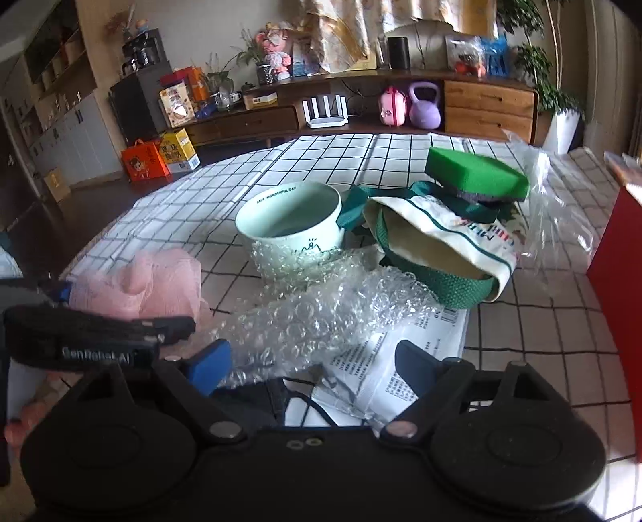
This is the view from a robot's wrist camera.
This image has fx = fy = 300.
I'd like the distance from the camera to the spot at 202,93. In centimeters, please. about 181.7 cm
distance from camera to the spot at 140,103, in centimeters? about 171.3 cm
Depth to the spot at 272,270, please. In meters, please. about 0.221 m
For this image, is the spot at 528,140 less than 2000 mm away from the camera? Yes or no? yes
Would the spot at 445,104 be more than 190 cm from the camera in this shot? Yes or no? no
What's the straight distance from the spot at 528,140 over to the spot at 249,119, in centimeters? about 161.0 cm
